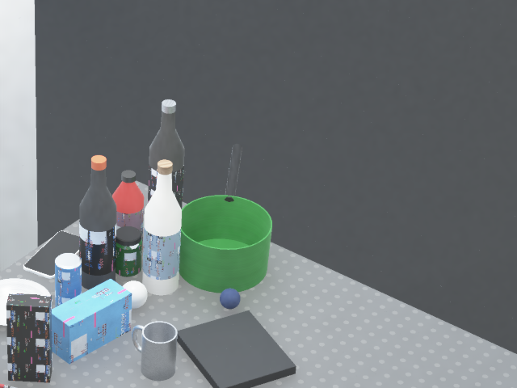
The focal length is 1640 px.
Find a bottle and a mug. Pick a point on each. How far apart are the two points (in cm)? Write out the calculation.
Bottle: at (98, 229), depth ≈ 333.1 cm
Mug: at (157, 349), depth ≈ 315.0 cm
Difference in the image plane ≈ 26.2 cm
Depth difference = 333.1 - 315.0 = 18.1 cm
Distance = √(difference in the image plane² + depth difference²) = √(26.2² + 18.1²) = 31.8 cm
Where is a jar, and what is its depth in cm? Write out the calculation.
Position in the image: (128, 251)
Edges: (128, 226), (128, 276)
Apparent span = 276 - 226 = 50 px
True span ≈ 10.6 cm
Depth = focal length · true span / apparent span = 1640 · 10.6 / 50 = 347.7 cm
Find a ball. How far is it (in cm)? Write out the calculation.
Position in the image: (229, 298)
Edges: (220, 298), (240, 298)
Apparent span = 240 - 220 = 20 px
True span ≈ 4.1 cm
Depth = focal length · true span / apparent span = 1640 · 4.1 / 20 = 336.2 cm
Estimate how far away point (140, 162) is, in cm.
528.0
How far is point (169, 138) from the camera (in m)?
3.506
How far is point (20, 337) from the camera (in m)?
3.106
